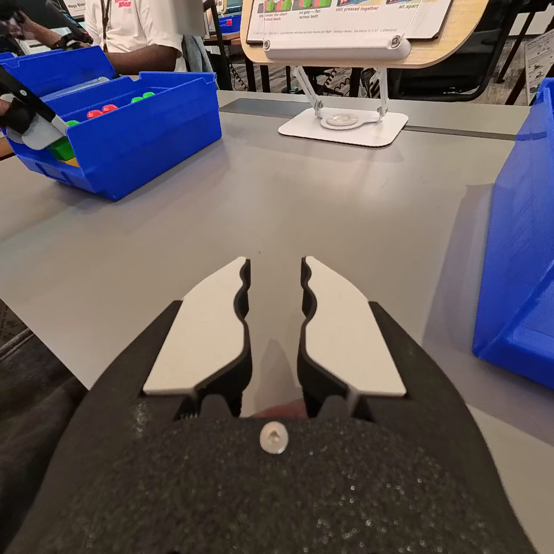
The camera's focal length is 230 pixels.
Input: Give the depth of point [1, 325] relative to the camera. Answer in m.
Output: 0.497 meters
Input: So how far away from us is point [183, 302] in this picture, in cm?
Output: 9.2 centimeters
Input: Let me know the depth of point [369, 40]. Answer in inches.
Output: 11.5 inches
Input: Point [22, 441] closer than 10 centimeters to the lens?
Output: No
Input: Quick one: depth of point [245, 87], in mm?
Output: 2971 millimeters
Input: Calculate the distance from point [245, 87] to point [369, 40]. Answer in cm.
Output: 346.1 centimeters
